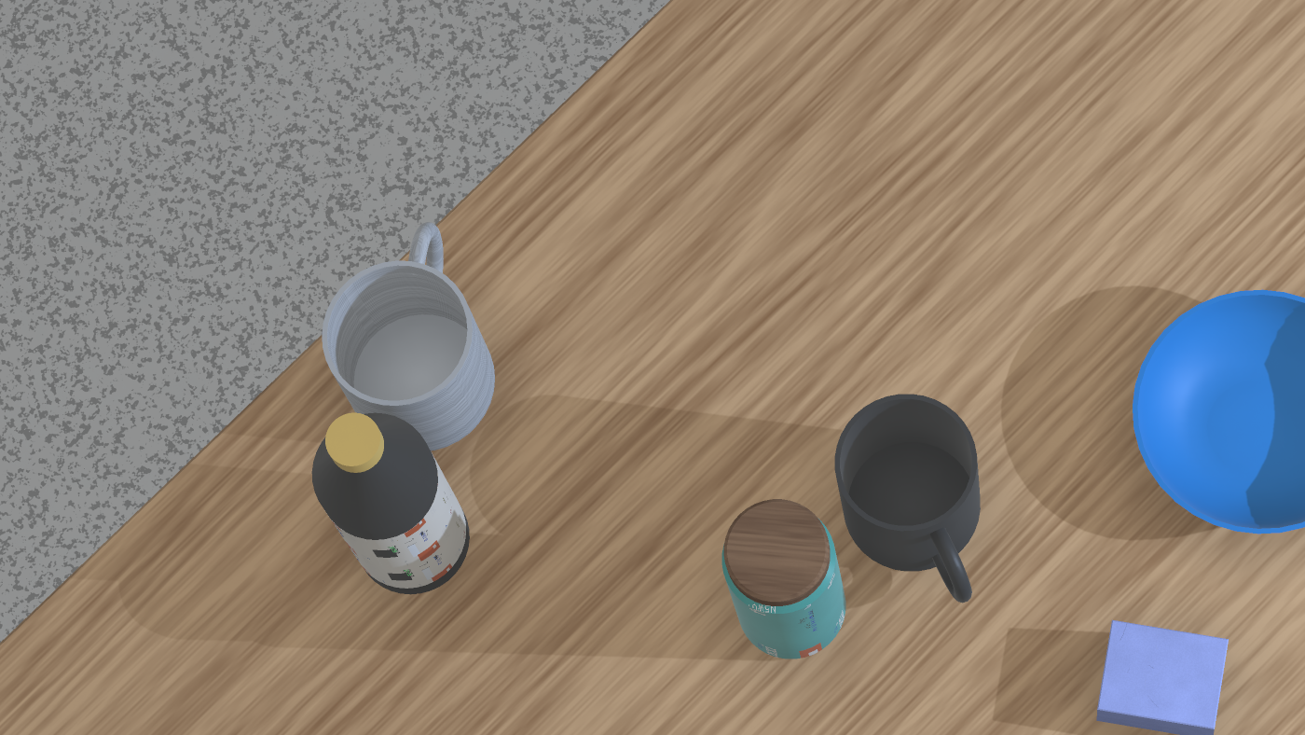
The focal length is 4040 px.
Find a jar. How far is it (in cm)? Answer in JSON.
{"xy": [784, 578], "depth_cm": 220.8}
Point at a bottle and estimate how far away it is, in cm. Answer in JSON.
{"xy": [391, 502], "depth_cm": 221.6}
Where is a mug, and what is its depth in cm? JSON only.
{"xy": [911, 486], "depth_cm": 235.4}
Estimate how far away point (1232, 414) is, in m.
2.348
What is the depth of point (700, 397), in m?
2.386
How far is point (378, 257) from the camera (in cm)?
318.0
